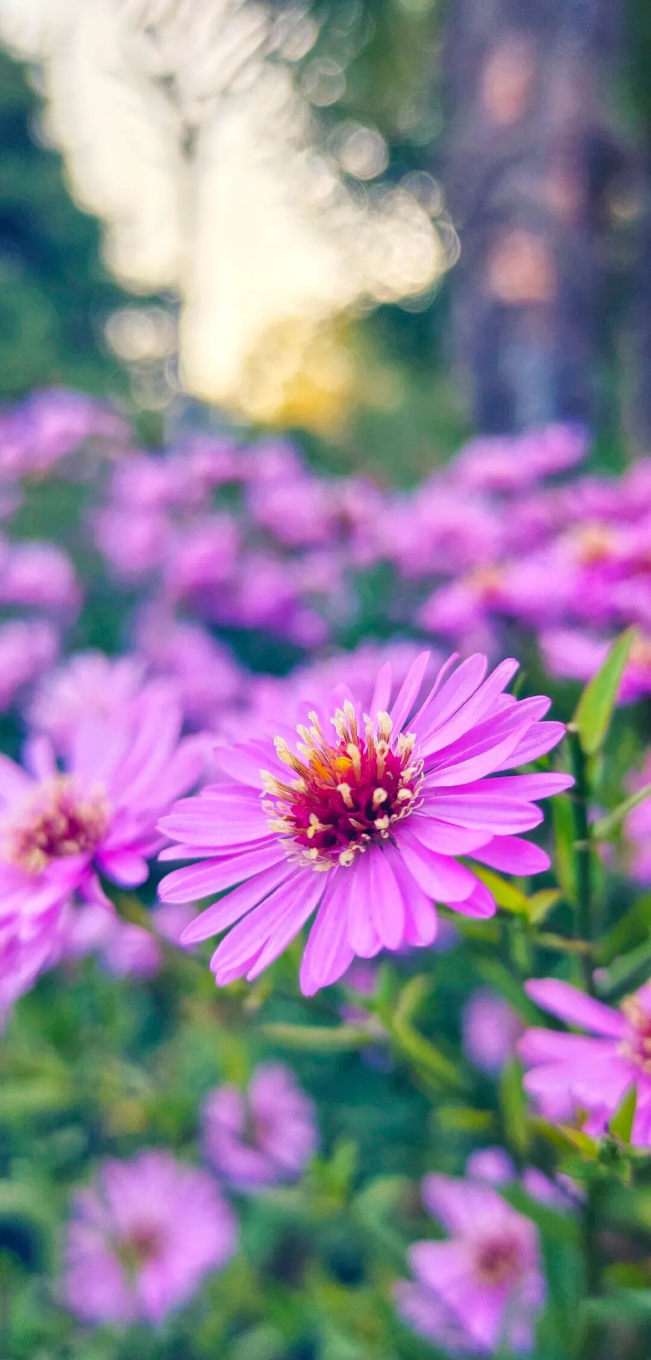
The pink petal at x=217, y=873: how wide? roughly 0.3 cm
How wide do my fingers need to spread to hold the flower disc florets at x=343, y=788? roughly 1.3 cm
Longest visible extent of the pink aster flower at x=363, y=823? roughly 3.5 cm
